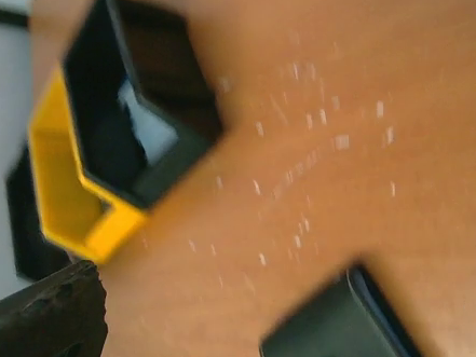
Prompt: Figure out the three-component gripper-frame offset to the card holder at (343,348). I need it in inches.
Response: Right by 1.1 inches / down by 6.1 inches / forward by 3.8 inches

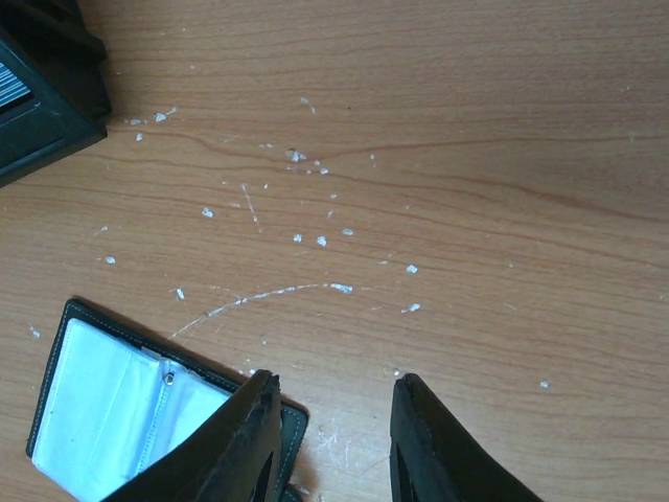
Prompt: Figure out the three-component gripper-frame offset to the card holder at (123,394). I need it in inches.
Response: Left by 4.6 inches / down by 3.8 inches / forward by 3.4 inches

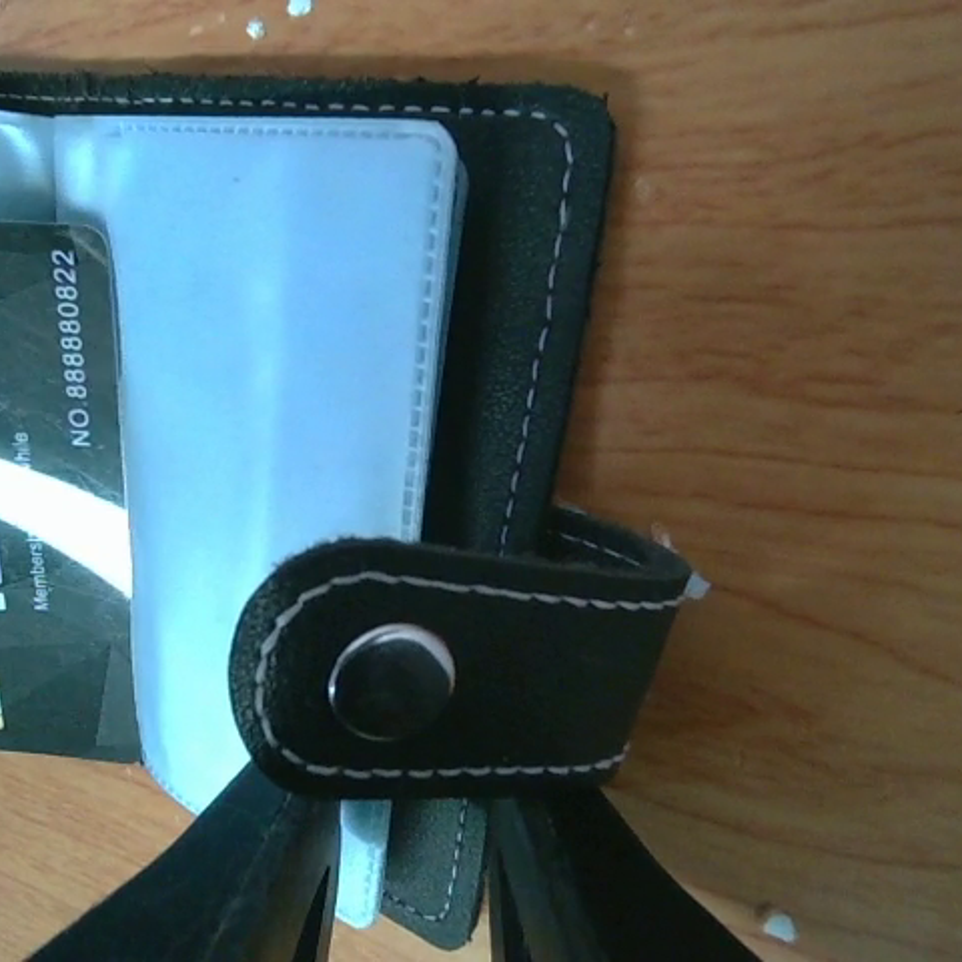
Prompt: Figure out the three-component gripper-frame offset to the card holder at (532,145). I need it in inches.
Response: Right by 0.4 inches / up by 2.6 inches / forward by 0.5 inches

